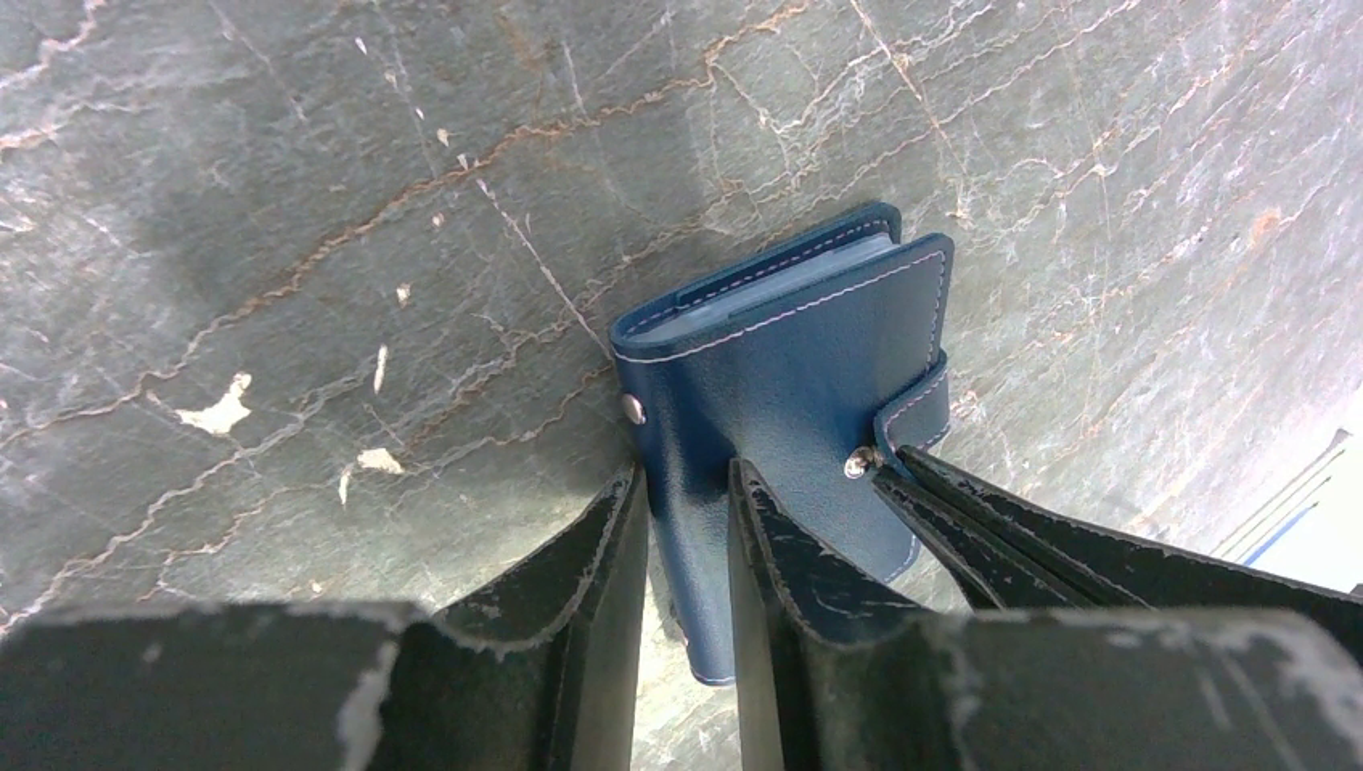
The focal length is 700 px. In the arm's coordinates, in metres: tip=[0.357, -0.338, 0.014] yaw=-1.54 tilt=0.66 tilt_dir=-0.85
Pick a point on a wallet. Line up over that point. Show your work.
Wallet: pixel (783, 360)
Where the gripper would land: (683, 474)
Offset right in the picture ~ 0.019 m
Offset up in the picture ~ 0.026 m
Picture right, in the arm's axes = (cos(yaw), sin(yaw)) = (cos(-1.54), sin(-1.54)) = (0.031, -1.000)
Picture up, in the arm's axes = (-sin(yaw), cos(yaw)) = (1.000, 0.031)
Move = offset right * picture right + offset up * picture up = 0.019 * (0.031, -1.000) + 0.026 * (1.000, 0.031) = (0.027, -0.018) m
New position = tip + move = (0.357, -0.338) + (0.027, -0.018) = (0.384, -0.356) m
Distance to move = sqrt(0.027**2 + (-0.018)**2) = 0.032 m
Lined up already (within 0.02 m)? 0.032 >= 0.02, so no
